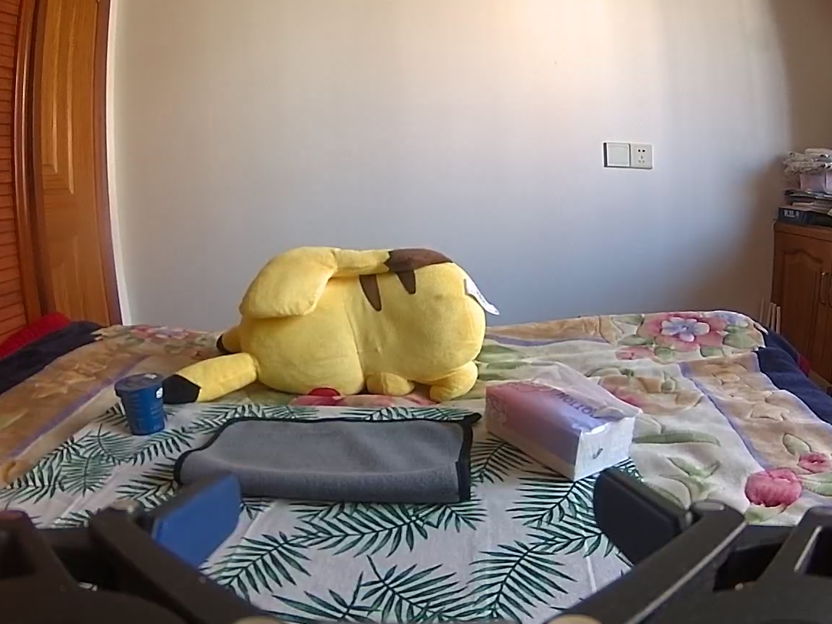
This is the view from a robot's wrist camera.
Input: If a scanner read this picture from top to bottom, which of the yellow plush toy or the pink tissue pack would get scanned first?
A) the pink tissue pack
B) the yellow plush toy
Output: B
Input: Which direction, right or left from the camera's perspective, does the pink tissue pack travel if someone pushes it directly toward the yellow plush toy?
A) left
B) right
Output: A
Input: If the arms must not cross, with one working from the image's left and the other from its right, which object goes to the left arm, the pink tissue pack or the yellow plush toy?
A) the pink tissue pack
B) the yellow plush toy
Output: B
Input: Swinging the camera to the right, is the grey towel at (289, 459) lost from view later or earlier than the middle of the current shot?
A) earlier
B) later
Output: A
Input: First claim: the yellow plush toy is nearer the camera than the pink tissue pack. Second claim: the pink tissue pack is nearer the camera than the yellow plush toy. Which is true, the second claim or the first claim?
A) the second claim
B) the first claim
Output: A
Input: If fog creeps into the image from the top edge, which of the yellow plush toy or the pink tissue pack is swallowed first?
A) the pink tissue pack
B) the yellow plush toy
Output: B
